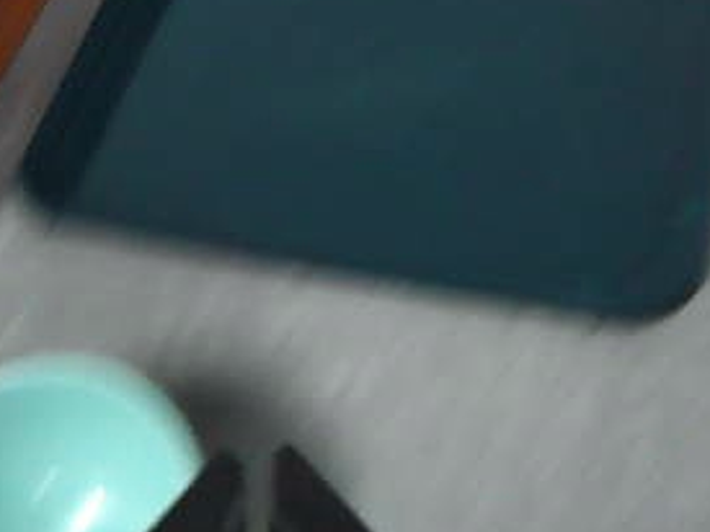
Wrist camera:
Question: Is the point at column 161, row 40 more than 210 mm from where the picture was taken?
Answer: Yes

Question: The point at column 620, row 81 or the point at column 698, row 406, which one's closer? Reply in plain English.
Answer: Comparing how far the point at column 698, row 406 and the point at column 620, row 81 are from the camera, the nearer is the point at column 698, row 406.

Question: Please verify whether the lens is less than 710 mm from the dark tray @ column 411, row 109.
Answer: Yes

